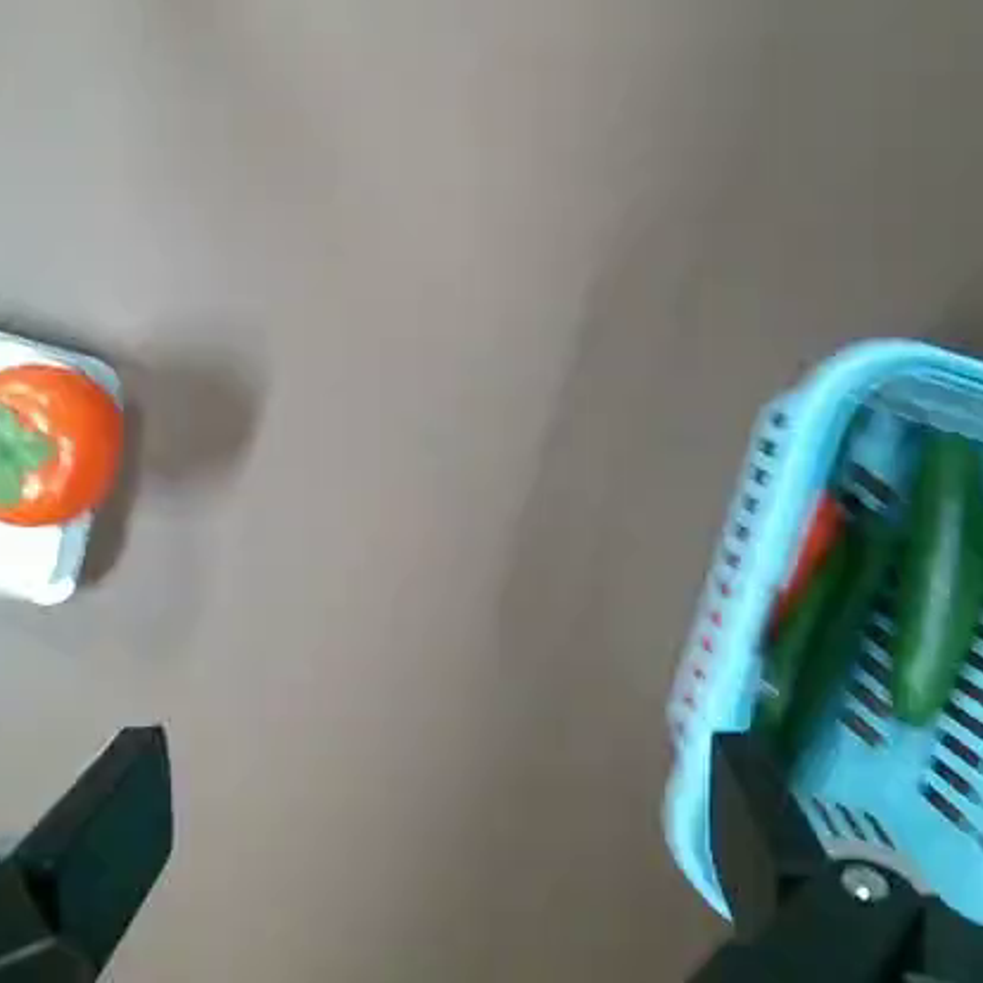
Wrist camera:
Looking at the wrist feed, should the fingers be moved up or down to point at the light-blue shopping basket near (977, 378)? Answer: up
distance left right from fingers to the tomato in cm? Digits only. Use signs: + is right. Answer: -22.3
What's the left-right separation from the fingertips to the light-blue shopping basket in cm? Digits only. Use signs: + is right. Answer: 22.0
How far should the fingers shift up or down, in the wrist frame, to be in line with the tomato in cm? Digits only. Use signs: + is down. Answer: -0.5
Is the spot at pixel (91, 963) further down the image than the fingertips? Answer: yes
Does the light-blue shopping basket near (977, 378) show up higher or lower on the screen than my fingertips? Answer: higher
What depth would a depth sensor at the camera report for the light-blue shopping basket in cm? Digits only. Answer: 40.4
